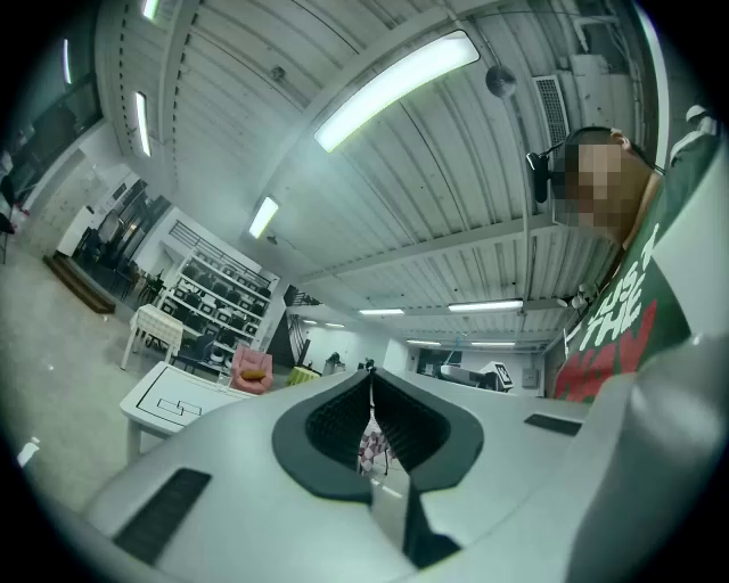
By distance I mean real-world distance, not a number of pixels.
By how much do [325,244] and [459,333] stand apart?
15.532 ft

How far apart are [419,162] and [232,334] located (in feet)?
13.688

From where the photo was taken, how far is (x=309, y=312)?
6276 mm

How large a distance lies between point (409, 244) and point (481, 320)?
3.111m

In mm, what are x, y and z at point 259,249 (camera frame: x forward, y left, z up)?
(3747, 2604, 943)

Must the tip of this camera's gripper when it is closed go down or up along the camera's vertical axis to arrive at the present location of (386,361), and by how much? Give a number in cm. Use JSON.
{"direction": "down", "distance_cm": 216.6}

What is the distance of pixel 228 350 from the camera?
275.5 centimetres

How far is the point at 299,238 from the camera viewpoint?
2.976 meters

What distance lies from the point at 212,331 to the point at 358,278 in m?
3.187

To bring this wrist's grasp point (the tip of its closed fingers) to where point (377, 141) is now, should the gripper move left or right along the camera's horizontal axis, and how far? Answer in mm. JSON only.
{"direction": "right", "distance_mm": 95}

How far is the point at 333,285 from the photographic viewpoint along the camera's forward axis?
4349mm

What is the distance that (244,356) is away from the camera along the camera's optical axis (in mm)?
2330

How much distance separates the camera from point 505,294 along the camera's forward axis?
2681 millimetres

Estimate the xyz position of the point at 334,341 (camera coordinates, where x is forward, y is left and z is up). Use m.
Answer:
(5.988, 1.147, -1.893)

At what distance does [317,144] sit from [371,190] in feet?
2.496

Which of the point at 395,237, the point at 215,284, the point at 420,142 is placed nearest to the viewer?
the point at 420,142

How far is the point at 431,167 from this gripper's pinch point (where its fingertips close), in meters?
1.829

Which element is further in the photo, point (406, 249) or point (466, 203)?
point (406, 249)

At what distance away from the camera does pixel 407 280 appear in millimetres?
3247

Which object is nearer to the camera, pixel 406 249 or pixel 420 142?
pixel 420 142

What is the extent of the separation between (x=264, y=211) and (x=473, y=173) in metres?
2.398

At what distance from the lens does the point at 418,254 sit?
2.242m

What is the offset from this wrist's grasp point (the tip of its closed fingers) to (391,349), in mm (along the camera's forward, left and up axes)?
(5069, -775, -1841)

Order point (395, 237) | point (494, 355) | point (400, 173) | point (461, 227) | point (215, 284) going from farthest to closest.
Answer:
point (494, 355), point (215, 284), point (395, 237), point (461, 227), point (400, 173)

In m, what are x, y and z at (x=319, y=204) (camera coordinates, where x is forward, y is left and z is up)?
(2.141, 0.628, 1.137)

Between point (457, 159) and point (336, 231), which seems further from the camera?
point (336, 231)

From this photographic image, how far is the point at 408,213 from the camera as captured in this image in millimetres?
1925
